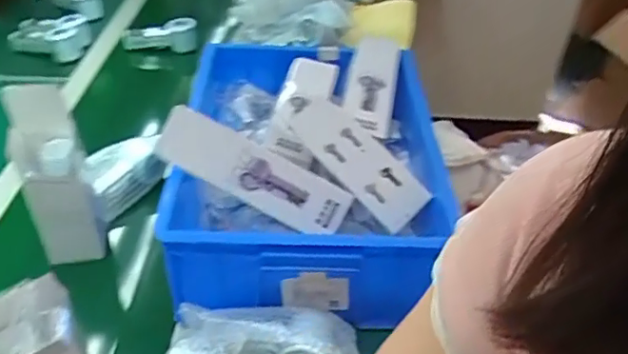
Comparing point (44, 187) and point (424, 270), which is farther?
point (44, 187)

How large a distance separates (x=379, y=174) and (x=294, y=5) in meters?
0.49

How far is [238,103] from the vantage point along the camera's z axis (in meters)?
0.94

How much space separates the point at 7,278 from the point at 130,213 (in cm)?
19.3

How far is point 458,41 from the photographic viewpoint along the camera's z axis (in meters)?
1.78

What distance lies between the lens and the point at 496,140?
1.60 m

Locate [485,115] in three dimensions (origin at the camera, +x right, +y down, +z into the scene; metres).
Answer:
(0.600, -0.214, 2.033)

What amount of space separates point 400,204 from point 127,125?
0.93m

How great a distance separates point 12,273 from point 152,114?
701 millimetres

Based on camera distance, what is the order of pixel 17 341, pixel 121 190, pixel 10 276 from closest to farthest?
pixel 17 341, pixel 10 276, pixel 121 190

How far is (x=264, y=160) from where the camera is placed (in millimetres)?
708

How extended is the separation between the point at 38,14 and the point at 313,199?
37.67 inches

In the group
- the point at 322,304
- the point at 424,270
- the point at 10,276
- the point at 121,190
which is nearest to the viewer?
the point at 424,270

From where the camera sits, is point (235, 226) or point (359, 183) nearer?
point (359, 183)

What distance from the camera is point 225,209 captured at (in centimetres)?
81.7

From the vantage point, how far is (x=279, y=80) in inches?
39.61

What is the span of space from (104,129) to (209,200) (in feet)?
2.33

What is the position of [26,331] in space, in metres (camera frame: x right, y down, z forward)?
(-0.269, 0.144, 0.543)

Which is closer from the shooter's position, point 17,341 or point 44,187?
point 17,341

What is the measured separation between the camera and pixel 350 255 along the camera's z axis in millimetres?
640

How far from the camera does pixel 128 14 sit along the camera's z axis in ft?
5.06

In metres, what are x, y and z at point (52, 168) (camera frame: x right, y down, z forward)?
(-0.321, -0.010, 0.714)

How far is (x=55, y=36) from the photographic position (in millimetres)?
1223
